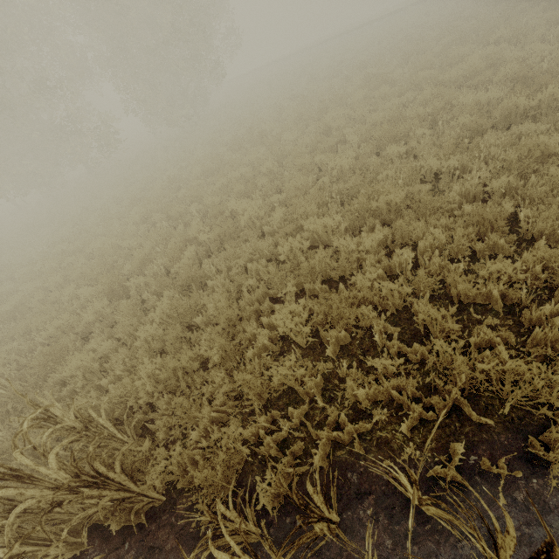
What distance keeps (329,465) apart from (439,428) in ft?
4.08

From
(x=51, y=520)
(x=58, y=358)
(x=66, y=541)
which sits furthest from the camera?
(x=58, y=358)

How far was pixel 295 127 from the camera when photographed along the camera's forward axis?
11656 mm

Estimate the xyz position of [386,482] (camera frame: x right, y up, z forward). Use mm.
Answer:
(1075, -2041, 2809)

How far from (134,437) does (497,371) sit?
4581mm

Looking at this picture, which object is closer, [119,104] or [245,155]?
[245,155]

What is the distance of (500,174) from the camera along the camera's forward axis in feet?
16.6

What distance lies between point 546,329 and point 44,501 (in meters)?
5.38

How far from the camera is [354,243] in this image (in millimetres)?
5094

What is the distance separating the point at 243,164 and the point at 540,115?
8.63 metres

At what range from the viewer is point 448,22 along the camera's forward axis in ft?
54.3

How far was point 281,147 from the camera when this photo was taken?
33.5ft

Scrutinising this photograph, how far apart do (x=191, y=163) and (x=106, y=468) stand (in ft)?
45.2

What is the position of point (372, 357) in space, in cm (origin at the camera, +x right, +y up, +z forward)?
(126, -106, 379)

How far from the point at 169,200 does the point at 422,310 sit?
10926mm

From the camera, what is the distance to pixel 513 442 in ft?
8.80

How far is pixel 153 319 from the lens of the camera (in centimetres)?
597

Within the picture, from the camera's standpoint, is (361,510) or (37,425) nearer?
(361,510)

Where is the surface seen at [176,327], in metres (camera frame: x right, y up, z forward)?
(-1.84, -0.87, 5.02)

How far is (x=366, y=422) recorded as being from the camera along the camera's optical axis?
321 cm

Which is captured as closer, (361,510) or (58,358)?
(361,510)

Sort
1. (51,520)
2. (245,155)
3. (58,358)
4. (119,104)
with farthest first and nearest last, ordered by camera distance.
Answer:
(119,104)
(245,155)
(58,358)
(51,520)

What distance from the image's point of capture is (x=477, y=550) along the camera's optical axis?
2326 millimetres
